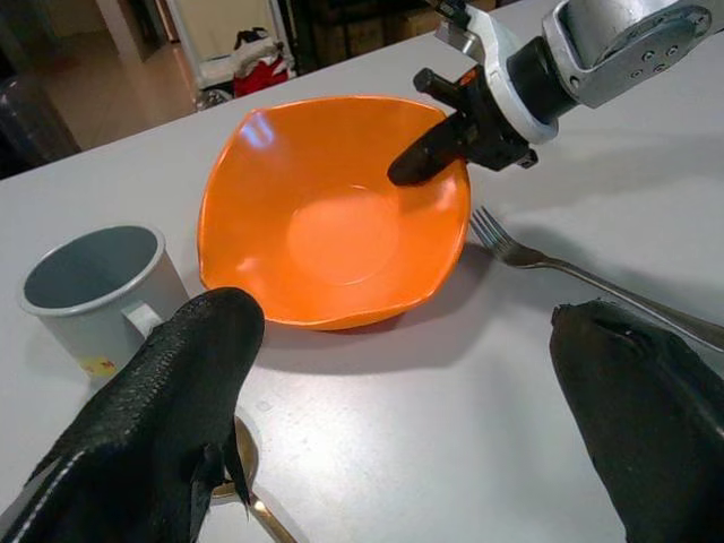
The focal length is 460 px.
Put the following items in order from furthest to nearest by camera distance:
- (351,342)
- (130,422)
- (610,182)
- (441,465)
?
(610,182), (351,342), (441,465), (130,422)

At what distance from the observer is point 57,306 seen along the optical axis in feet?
0.90

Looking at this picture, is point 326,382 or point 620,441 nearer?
point 620,441

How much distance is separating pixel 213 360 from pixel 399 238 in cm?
27.6

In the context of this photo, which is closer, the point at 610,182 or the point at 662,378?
the point at 662,378

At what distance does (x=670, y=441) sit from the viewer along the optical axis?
0.07 m

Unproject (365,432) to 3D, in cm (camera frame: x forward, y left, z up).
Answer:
(25.3, 0.0, -8.6)

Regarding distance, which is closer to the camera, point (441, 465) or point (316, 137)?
point (441, 465)

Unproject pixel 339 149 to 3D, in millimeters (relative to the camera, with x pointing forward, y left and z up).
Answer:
(366, 20, 99)

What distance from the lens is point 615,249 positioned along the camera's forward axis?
13.25 inches

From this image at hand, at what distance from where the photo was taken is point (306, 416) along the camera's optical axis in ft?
0.87

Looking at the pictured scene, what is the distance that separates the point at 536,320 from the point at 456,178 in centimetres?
10.7

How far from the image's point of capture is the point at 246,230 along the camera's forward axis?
0.34 m

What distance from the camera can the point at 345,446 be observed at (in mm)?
249

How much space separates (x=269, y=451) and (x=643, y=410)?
217mm

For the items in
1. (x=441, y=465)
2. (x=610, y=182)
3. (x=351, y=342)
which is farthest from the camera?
(x=610, y=182)

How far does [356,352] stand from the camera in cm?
29.7

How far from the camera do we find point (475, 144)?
0.28m

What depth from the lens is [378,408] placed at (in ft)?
0.86

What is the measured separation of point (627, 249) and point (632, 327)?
0.30 meters

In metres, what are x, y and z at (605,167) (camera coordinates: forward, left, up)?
(0.422, -0.221, 0.099)

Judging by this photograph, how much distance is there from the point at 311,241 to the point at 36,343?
213 millimetres

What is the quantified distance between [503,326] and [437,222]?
0.08 m
